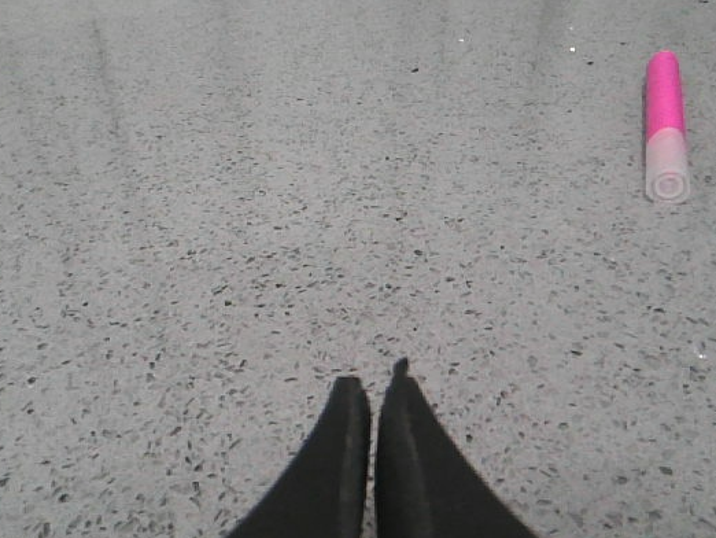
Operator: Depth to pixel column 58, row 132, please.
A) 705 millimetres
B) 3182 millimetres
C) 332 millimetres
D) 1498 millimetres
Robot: C
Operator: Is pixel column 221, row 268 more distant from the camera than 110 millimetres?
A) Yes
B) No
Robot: A
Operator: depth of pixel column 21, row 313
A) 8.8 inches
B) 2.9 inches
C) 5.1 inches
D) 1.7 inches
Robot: A
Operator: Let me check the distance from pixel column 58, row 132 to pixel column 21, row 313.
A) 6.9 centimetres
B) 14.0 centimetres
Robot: B
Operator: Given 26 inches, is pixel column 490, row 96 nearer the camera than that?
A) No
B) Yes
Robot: B
